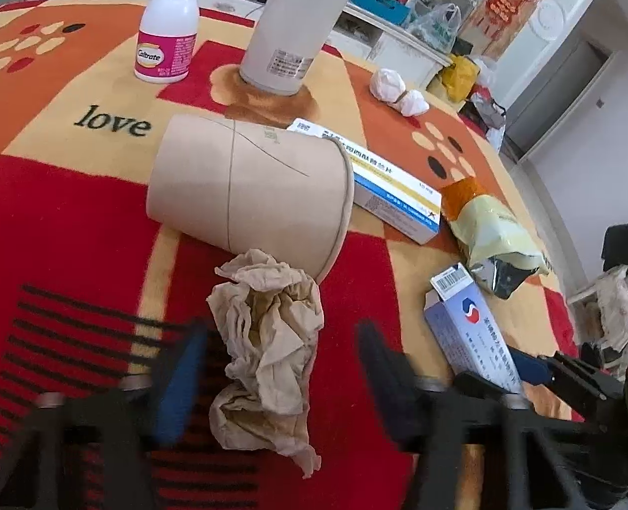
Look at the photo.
Q1. Find the depth of the table located at column 39, row 245. (in centimeters)
A1. 10.3 cm

Q2. Is it the surface at column 154, row 153 or the tipped paper cup located at column 252, row 190 that's closer to the camera?
A2. the tipped paper cup located at column 252, row 190

Q3. Depth to the surface at column 66, row 299, please. (in centimeters)
A3. 10.0 cm

Q4. Which sits further from the lens, the surface at column 169, row 280 or the surface at column 311, row 105?
A4. the surface at column 311, row 105

Q5. distance camera the surface at column 175, row 101
(in centimeters)
A5. 19.3 cm

Q6. The surface at column 114, row 359 closer than the surface at column 519, row 211?
A6. yes

Q7. Estimate the distance that separates the surface at column 175, row 101 and the tipped paper cup located at column 252, row 190. (in centimeters)
A7. 13.8 cm

